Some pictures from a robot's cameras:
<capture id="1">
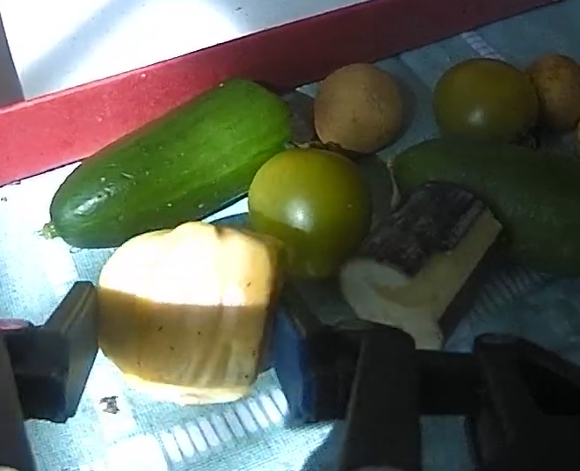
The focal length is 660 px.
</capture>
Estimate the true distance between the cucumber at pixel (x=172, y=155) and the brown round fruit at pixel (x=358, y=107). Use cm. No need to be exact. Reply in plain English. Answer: About 6 centimetres apart.
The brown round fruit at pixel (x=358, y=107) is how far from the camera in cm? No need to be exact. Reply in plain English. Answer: 20 centimetres, roughly.
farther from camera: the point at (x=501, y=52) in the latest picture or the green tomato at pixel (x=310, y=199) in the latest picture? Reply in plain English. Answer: The point at (x=501, y=52) in the latest picture is deeper.
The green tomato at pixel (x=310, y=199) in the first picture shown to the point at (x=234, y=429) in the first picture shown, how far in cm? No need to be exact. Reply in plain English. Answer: Best guess: 6 centimetres.
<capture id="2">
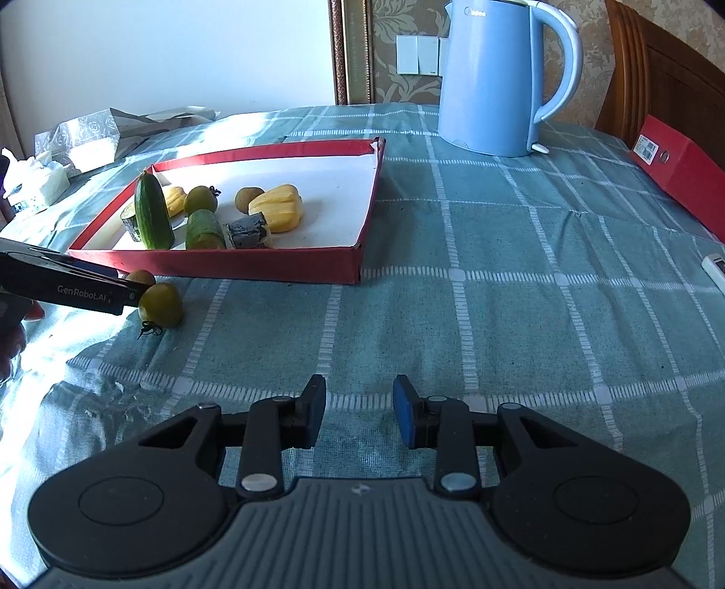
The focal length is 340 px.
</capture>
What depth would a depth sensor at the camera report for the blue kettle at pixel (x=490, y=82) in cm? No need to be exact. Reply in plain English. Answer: Around 35 centimetres.
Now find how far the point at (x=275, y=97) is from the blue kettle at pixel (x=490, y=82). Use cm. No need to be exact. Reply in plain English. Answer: Approximately 51 centimetres.
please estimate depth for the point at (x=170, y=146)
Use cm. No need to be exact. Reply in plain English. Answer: Close to 52 centimetres.
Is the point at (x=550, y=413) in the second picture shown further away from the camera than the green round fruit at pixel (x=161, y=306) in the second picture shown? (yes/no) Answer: no
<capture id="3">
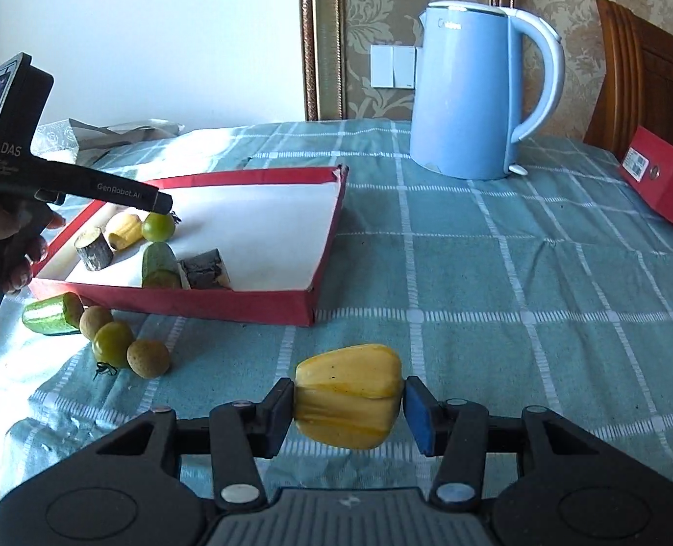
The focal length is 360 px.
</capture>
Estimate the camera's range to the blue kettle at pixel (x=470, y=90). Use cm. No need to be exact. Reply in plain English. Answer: 38 centimetres or so.
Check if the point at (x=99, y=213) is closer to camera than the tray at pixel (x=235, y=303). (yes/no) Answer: no
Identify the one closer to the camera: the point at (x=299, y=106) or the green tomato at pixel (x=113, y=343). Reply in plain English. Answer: Looks like the green tomato at pixel (x=113, y=343).
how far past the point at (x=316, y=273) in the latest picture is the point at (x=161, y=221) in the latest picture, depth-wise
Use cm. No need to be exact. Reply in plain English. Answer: Approximately 7 centimetres.
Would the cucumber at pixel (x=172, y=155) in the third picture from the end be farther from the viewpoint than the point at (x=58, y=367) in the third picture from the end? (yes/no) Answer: yes
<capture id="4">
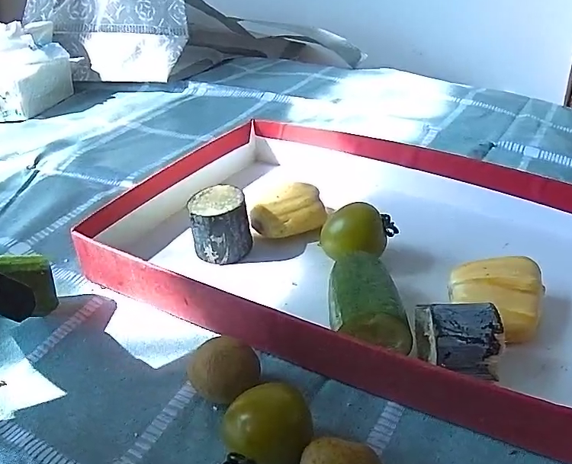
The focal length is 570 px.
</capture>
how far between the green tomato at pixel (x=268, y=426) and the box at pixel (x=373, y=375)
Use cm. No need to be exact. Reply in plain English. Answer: Best guess: 6 centimetres.
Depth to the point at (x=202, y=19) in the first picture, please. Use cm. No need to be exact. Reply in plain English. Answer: Close to 25 centimetres.
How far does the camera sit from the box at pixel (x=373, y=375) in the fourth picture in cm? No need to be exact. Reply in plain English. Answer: That's 23 centimetres.
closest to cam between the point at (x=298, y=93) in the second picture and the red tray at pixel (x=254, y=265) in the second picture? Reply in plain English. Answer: The red tray at pixel (x=254, y=265) in the second picture is closest.
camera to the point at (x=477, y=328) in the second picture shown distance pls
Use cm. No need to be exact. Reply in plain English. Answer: About 21 centimetres.
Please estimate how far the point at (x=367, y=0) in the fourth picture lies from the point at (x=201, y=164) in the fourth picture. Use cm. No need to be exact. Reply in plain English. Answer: Estimated: 49 centimetres.
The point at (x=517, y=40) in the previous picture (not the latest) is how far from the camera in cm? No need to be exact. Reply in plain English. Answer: About 33 centimetres.
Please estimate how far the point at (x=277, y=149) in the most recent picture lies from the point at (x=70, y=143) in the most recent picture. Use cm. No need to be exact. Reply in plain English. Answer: About 22 centimetres.
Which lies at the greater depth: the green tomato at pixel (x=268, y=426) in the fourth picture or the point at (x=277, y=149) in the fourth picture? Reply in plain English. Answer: the point at (x=277, y=149) in the fourth picture
